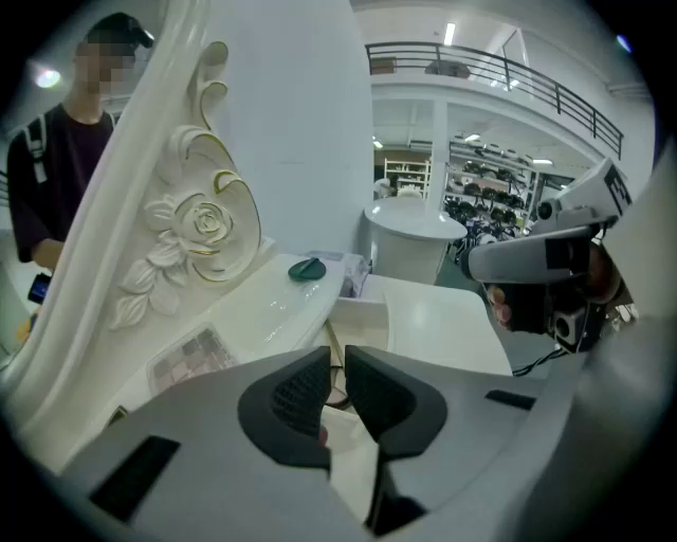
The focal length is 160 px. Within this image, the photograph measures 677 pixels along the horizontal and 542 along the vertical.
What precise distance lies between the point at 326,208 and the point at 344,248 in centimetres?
28.8

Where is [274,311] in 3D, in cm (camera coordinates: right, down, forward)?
(-7.1, 4.8, 17.1)

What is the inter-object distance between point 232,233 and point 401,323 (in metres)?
0.29

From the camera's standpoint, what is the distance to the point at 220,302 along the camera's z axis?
181mm

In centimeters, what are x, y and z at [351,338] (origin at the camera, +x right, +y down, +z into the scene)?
(2.2, 10.9, 24.1)

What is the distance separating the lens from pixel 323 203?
0.51 meters

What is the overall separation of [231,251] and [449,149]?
12.122ft

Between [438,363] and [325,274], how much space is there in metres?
0.21

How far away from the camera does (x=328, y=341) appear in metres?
0.24

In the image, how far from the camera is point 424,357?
0.20 m

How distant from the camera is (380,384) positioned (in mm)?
65

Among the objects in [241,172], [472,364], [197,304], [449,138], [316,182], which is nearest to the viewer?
[197,304]

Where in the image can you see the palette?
[191, 355]

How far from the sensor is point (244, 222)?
20.1 centimetres

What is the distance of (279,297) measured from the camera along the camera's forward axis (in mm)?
191

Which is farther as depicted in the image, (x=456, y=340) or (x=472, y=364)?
(x=456, y=340)

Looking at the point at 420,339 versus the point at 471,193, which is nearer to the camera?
the point at 420,339

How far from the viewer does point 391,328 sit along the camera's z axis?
0.532 feet
